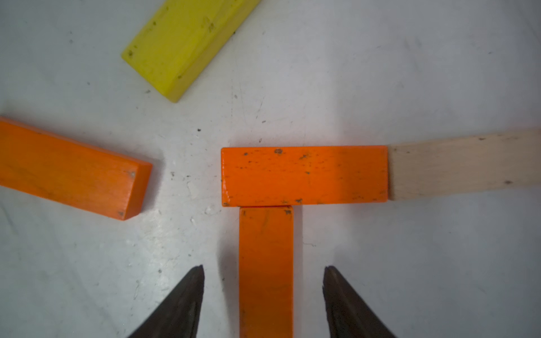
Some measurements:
Operator: How far forward is the amber-yellow block at (x=183, y=37), measured from the fingertips along where the gripper points? I need it in cm. No need to be exact. Return JSON.
Robot: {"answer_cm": 5}
Operator: Gripper-to-amber-yellow block at (x=183, y=37) alignment offset, please. I need it in cm. No need to be exact. Return JSON. Positive means left and up.
Robot: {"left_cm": 4, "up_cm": 10}
Operator: Check: the long orange block at (x=296, y=175) lies to the left of the end effector? Return JSON.
Robot: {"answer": false}
